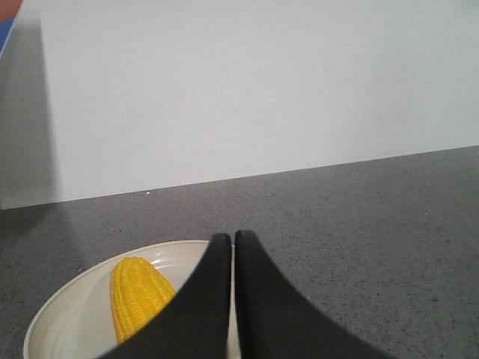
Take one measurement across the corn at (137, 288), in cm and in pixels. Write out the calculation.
Actual size ≈ 5.1 cm
Edges: (112, 314), (156, 270)
Size in the image = √((156 − 112)² + (314 − 270)²) = 62 px
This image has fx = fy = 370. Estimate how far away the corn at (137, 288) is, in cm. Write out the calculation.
Distance from the camera = focal length × actual size / size in the image = 370 × 5.1 / 62 = 30.4 cm
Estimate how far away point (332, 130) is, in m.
0.675
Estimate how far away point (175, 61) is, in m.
0.622
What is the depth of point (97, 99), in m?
0.627
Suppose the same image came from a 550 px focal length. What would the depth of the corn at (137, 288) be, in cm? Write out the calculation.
Distance from the camera = focal length × actual size / size in the image = 550 × 5.1 / 62 = 45.2 cm
